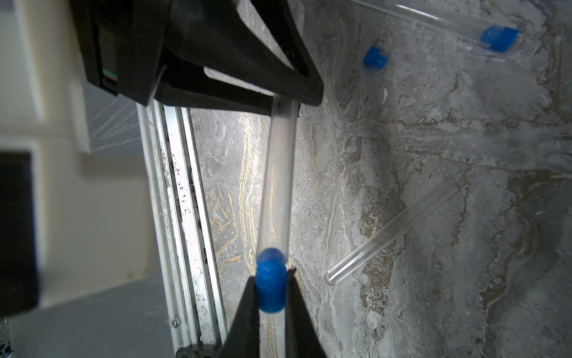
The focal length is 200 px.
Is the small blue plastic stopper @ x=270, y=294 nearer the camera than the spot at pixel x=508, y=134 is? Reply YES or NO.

YES.

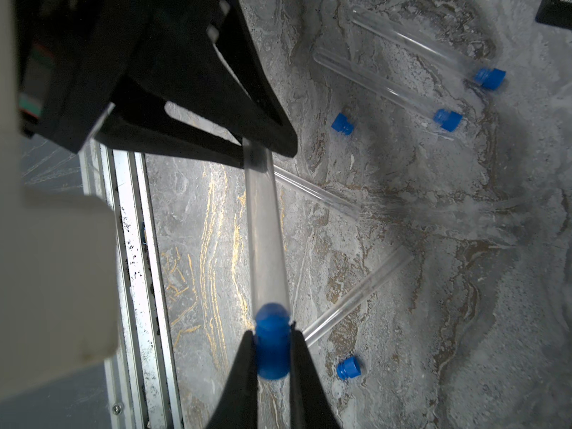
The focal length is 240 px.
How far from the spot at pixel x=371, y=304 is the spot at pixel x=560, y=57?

Around 0.285 metres, point to point.

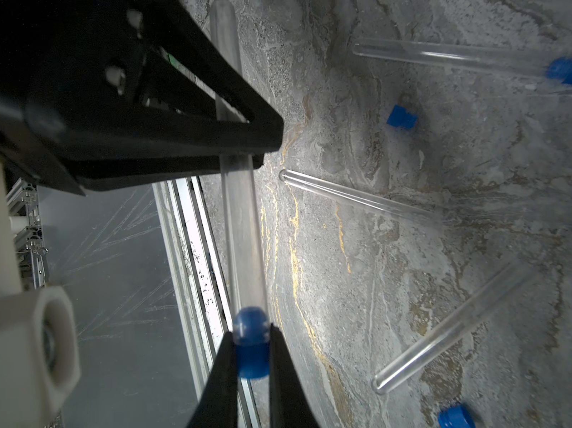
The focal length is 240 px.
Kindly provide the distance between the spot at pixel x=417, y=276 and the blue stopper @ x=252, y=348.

About 0.181 metres.

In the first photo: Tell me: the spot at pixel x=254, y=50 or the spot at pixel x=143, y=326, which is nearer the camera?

Closer: the spot at pixel x=254, y=50

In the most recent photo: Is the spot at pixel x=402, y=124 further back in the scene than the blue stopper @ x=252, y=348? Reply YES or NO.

YES.

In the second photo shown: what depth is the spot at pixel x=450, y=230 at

About 0.238 metres.

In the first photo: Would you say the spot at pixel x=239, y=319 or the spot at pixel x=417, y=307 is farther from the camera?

The spot at pixel x=417, y=307, by depth.

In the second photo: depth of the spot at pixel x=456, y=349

It's roughly 0.232 metres from the lens.

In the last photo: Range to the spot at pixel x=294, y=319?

Approximately 0.261 metres.

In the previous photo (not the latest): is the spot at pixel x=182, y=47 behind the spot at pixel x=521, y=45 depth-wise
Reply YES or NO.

NO.

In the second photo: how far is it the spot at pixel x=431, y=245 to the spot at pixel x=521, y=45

The distance is about 0.202 metres.

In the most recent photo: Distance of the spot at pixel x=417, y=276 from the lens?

Somewhere near 0.218 metres.

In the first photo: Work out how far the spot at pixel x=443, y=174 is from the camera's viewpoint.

0.192 metres from the camera.

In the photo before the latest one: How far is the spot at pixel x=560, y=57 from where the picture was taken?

Around 0.234 metres.

